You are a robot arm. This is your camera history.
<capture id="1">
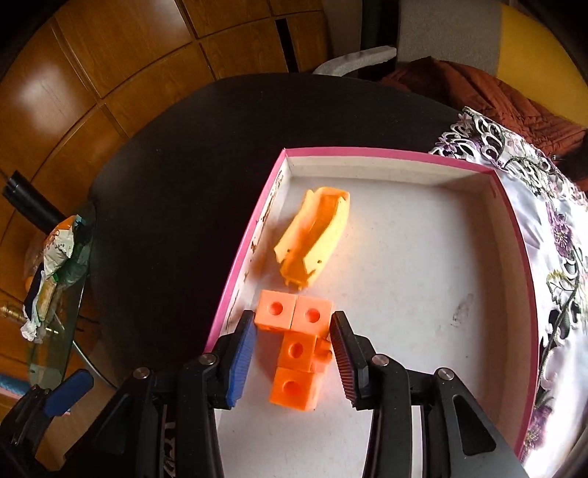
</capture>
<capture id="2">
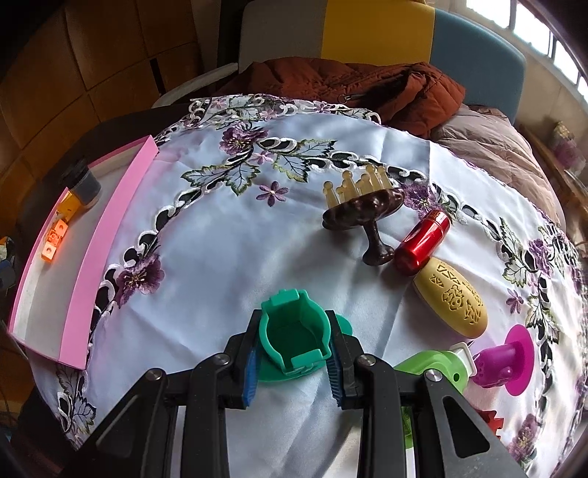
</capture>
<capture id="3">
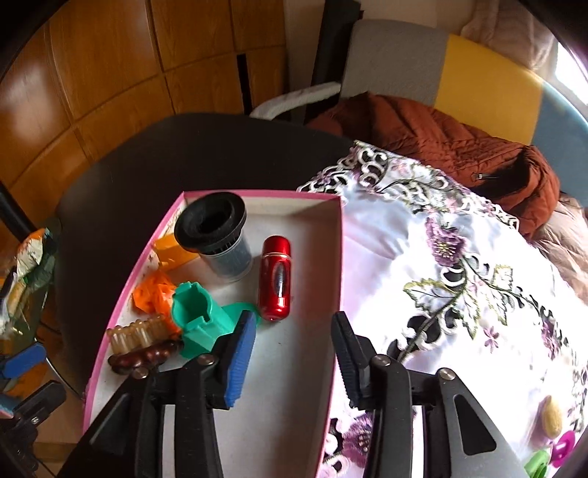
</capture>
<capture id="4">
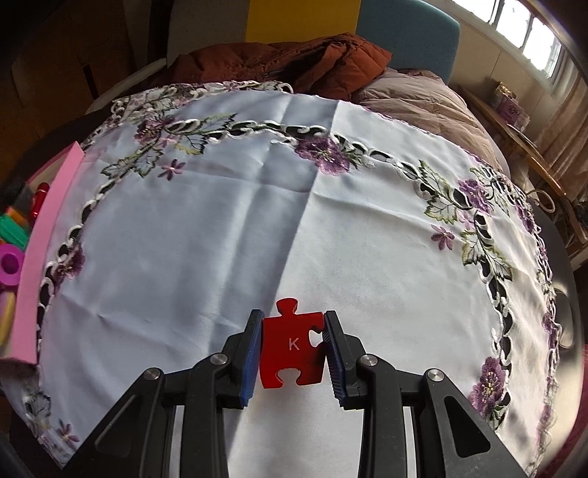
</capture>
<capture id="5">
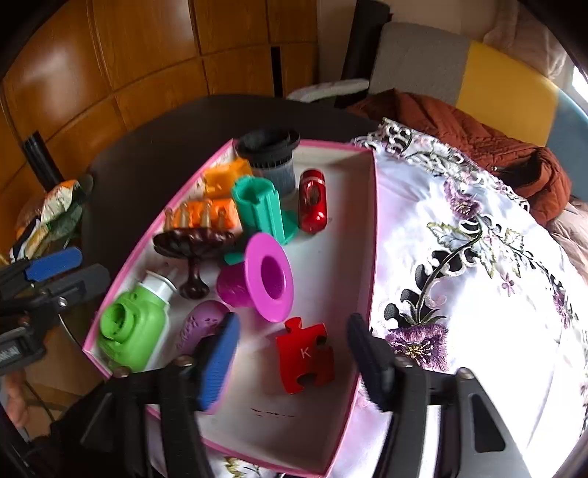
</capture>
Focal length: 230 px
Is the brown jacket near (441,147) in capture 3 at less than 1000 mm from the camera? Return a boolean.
true
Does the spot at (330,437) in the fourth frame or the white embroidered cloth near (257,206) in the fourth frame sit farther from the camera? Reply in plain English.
Of the two, the spot at (330,437) in the fourth frame and the white embroidered cloth near (257,206) in the fourth frame, the farther is the white embroidered cloth near (257,206) in the fourth frame.
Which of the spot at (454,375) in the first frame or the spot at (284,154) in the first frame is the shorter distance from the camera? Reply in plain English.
From the camera's viewpoint, the closer of the spot at (454,375) in the first frame and the spot at (284,154) in the first frame is the spot at (454,375) in the first frame.
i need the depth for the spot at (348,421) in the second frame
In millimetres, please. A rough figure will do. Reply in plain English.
From the look of it, the spot at (348,421) in the second frame is 108 mm from the camera.
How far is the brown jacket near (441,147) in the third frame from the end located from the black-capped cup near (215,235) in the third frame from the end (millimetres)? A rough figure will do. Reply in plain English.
The distance of the brown jacket near (441,147) in the third frame from the end from the black-capped cup near (215,235) in the third frame from the end is about 567 mm.
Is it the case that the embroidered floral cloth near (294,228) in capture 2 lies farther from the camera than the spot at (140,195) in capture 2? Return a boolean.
false
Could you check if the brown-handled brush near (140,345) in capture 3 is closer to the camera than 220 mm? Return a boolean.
true
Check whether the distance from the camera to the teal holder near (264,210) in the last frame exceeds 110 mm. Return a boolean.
true
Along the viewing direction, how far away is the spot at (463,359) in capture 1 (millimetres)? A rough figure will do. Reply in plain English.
Measured from the camera, the spot at (463,359) in capture 1 is 96 mm away.
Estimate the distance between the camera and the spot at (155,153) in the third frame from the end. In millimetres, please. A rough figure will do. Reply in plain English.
The spot at (155,153) in the third frame from the end lies at roughly 401 mm from the camera.
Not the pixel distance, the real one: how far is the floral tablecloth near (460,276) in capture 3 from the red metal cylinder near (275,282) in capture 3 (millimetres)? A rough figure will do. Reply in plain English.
The floral tablecloth near (460,276) in capture 3 and the red metal cylinder near (275,282) in capture 3 are 190 mm apart.
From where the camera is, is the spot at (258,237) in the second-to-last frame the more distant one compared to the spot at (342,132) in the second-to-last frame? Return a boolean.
false
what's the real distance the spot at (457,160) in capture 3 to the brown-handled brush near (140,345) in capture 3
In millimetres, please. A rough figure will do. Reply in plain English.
Between the spot at (457,160) in capture 3 and the brown-handled brush near (140,345) in capture 3, the distance is 633 mm.
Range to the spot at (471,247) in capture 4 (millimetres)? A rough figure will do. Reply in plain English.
The z-distance from the camera to the spot at (471,247) in capture 4 is 177 mm.
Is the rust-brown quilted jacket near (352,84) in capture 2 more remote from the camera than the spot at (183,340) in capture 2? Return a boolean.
true
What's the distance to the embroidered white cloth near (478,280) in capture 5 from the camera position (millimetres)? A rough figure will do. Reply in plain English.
From where the picture was taken, the embroidered white cloth near (478,280) in capture 5 is about 157 mm away.
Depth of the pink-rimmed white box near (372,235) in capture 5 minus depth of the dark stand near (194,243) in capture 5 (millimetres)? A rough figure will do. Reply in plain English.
Relative to the dark stand near (194,243) in capture 5, the pink-rimmed white box near (372,235) in capture 5 is further back by 28 mm.
